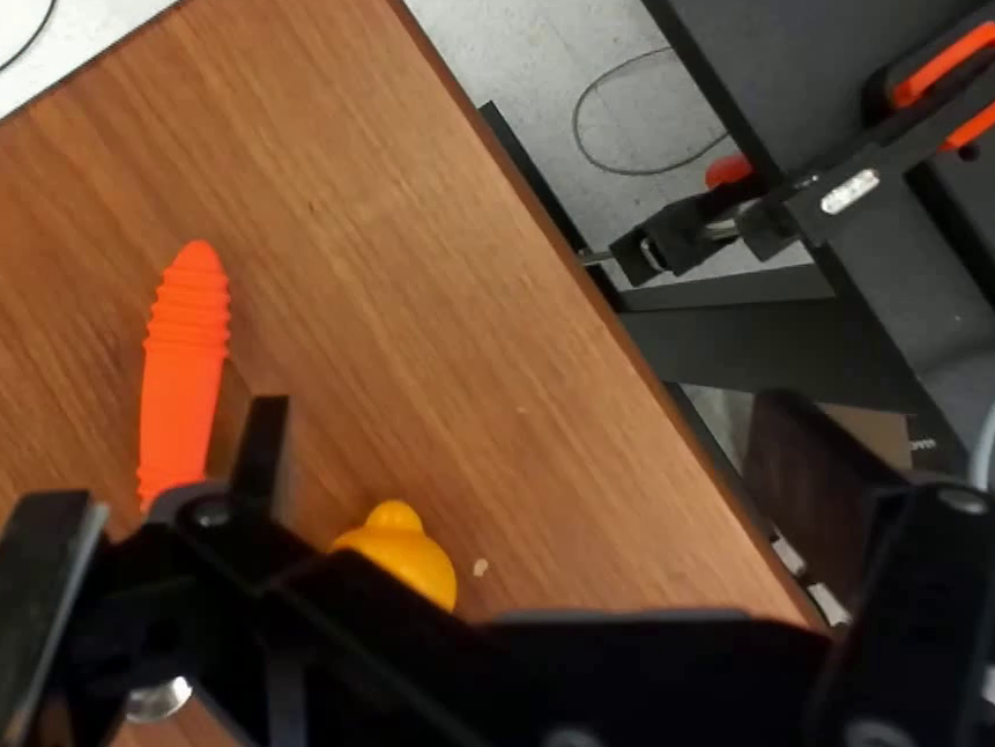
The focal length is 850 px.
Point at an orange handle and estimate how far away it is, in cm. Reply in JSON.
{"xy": [183, 344], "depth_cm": 23.7}
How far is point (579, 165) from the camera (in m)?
1.16
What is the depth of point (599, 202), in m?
1.16
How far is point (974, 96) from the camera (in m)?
0.27
